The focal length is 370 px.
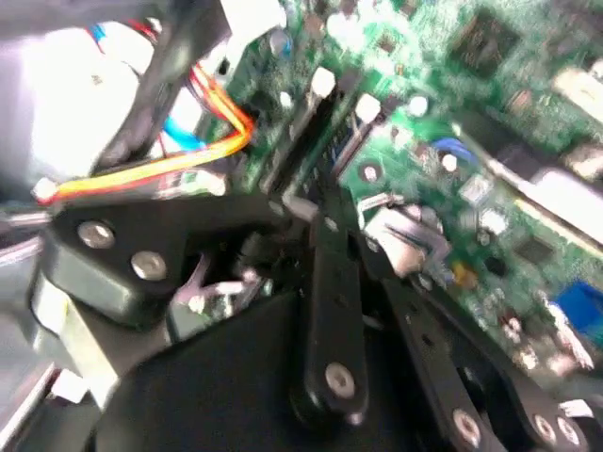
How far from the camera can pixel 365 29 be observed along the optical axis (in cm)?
15.1

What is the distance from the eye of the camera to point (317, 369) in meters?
0.07

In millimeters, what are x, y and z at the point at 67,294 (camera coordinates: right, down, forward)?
(-46, 14, 72)

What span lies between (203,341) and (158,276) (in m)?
0.02

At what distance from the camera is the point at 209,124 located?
17.5 centimetres

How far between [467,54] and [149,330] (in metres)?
0.16

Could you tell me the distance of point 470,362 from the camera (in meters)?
0.10

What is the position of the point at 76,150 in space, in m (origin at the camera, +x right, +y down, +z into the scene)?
(-0.124, -0.040, 0.206)

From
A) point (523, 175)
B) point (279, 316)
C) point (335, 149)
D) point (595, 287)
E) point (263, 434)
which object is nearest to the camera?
point (263, 434)

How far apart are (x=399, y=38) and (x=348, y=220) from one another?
0.08 meters

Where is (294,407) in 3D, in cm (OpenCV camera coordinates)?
(-0.1, 3.2, 6.4)

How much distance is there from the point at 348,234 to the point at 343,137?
0.183ft

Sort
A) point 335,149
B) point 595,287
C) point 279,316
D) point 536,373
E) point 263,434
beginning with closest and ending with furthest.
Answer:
point 263,434, point 279,316, point 335,149, point 595,287, point 536,373

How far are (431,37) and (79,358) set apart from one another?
0.533ft

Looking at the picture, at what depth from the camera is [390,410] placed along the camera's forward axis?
0.239 feet

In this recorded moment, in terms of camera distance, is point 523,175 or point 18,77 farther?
point 18,77

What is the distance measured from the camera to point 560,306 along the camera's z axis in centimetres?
22.2

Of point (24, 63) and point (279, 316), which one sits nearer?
point (279, 316)

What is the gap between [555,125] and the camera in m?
0.17

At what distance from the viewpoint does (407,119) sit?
0.17 metres

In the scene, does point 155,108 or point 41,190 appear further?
point 41,190

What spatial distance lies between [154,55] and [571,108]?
0.565 ft

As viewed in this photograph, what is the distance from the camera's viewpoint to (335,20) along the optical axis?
150 mm
